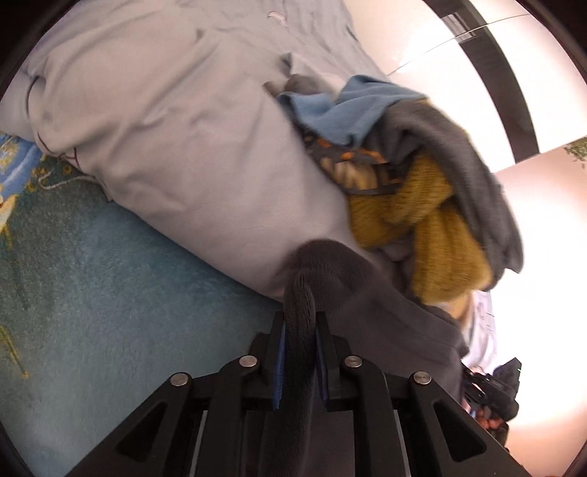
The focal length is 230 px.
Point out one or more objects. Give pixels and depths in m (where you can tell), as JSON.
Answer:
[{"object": "pale duvet", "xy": [175, 138], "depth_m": 0.102}, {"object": "dark grey fleece garment", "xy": [352, 290]}]

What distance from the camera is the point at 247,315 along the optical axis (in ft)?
0.614

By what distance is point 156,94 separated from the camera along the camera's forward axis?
0.290 ft

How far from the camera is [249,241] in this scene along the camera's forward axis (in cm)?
13.8

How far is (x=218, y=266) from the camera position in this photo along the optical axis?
0.478 feet

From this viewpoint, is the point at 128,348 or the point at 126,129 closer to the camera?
the point at 126,129

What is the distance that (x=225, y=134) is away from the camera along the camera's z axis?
12.1 cm

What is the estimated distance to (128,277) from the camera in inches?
5.29

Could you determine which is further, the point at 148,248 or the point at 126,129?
the point at 148,248

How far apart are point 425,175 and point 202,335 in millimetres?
200

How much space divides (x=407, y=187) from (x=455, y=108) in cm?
137.1

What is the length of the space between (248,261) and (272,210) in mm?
36

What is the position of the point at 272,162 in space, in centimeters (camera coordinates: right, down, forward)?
(-1.7, -6.4, 14.4)

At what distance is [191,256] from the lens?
16.9cm

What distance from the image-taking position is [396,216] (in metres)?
0.148

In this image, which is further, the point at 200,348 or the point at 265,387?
the point at 200,348

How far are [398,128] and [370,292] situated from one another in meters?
0.110

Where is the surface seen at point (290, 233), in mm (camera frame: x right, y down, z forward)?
(-4, -15, 148)
